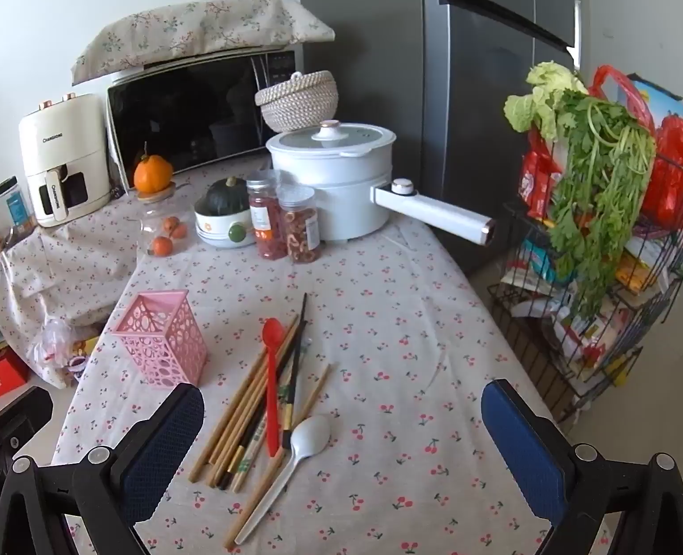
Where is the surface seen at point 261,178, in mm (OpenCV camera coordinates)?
(-129, -159, 501)

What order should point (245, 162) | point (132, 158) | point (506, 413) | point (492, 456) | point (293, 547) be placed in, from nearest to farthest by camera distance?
point (506, 413)
point (293, 547)
point (492, 456)
point (132, 158)
point (245, 162)

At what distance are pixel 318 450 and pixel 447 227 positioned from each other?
1.176 feet

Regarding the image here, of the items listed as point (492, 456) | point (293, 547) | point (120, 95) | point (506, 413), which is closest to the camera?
point (506, 413)

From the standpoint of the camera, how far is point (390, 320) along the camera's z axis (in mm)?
441

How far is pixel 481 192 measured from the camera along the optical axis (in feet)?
2.748

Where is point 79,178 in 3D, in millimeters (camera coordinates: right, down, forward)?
(-609, -234, 556)

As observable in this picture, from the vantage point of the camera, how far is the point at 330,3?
0.717m

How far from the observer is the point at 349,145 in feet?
1.689

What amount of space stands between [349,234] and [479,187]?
17.99 inches

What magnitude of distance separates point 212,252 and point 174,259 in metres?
0.080

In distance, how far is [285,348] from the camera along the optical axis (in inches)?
15.70

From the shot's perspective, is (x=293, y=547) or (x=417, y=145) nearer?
(x=293, y=547)

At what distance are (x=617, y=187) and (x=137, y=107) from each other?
817mm

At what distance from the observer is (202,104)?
0.617 meters

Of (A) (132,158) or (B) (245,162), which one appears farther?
(B) (245,162)

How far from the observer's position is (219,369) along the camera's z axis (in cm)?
38.1

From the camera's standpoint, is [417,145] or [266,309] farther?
[417,145]

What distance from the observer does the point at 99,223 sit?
24.60 inches

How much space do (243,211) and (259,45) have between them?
0.401m

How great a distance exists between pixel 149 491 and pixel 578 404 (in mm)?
635

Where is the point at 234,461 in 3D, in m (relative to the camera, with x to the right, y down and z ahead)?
(-0.106, 0.180, 0.274)

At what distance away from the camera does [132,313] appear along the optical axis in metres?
0.330
